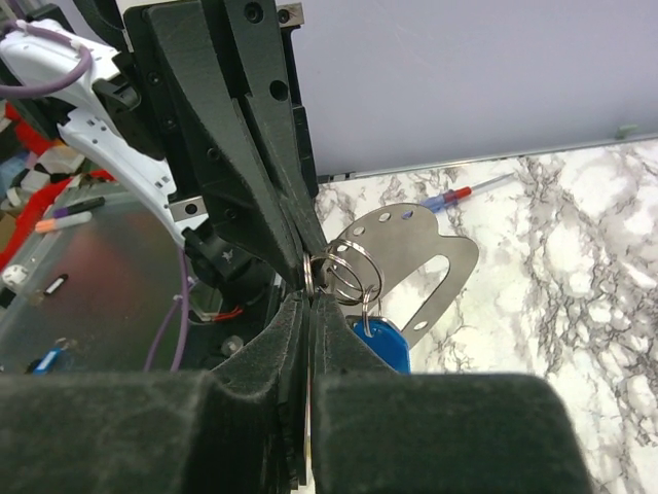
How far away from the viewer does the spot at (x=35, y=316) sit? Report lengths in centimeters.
66.5

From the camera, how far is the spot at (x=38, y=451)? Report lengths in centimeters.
2.9

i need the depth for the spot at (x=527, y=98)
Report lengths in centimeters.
62.9

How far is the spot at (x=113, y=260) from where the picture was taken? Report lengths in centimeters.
71.2

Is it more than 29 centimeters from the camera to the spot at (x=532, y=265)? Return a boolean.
True

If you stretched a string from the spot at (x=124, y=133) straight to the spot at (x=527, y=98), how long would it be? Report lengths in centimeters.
58.7

